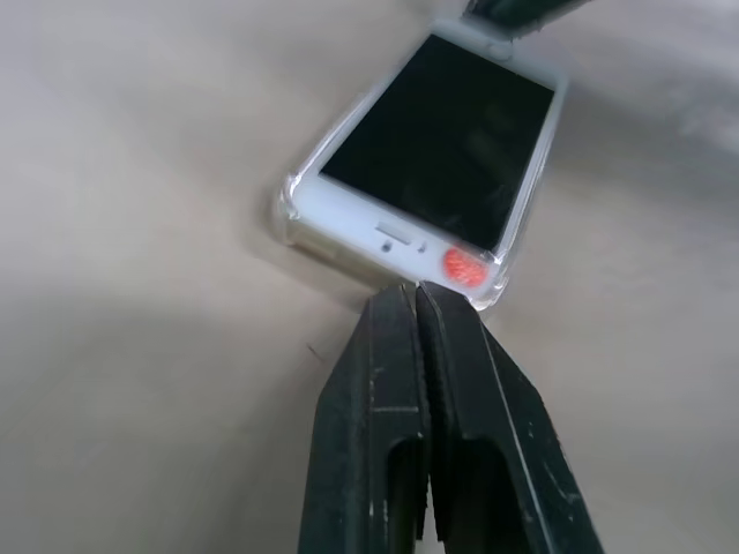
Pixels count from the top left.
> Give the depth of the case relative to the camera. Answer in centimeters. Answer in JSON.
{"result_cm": 17}
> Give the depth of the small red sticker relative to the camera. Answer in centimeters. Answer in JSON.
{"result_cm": 11}
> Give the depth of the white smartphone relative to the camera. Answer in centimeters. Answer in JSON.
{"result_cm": 12}
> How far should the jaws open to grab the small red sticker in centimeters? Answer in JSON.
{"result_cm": 1}
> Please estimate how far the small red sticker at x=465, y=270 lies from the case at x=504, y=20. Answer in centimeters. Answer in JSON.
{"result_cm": 11}
